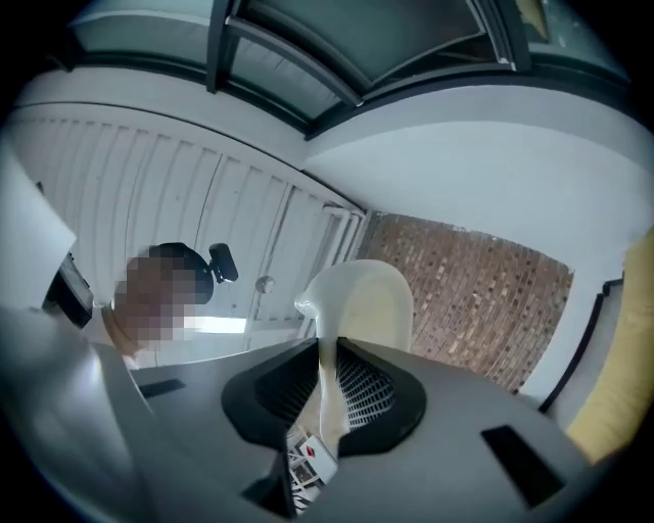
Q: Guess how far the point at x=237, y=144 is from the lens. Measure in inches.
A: Looks like 40.8 inches.
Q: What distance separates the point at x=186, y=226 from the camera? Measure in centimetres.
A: The camera is 117.2 centimetres from the point at x=186, y=226.
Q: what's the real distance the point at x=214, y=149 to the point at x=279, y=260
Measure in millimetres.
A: Close to 1414 millimetres.
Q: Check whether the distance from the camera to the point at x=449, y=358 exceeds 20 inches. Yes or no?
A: yes
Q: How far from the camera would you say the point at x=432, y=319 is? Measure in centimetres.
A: Around 123.9 centimetres.
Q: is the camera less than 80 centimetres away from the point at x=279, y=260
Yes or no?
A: no
